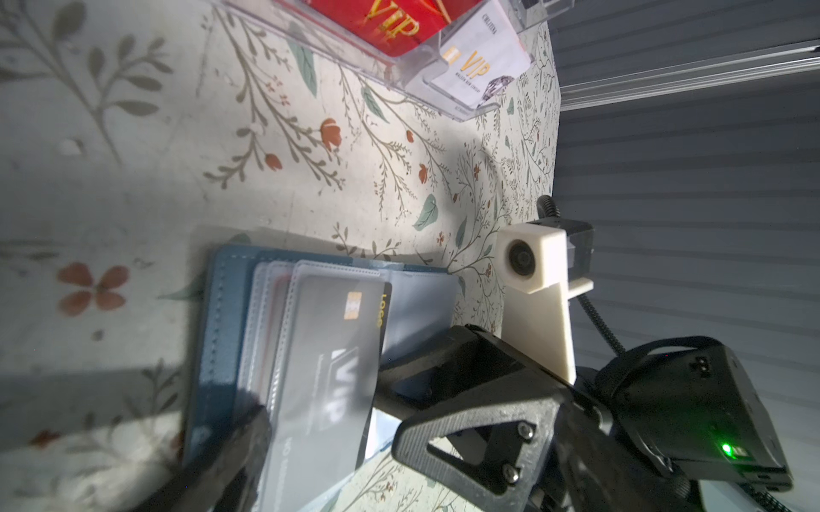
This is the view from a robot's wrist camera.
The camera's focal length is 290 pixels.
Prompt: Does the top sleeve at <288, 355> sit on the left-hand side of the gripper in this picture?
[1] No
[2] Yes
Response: [2] Yes

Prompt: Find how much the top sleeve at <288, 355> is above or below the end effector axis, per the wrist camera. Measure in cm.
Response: up by 1.3 cm

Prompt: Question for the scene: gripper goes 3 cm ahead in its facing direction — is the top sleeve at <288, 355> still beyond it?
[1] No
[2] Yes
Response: [1] No

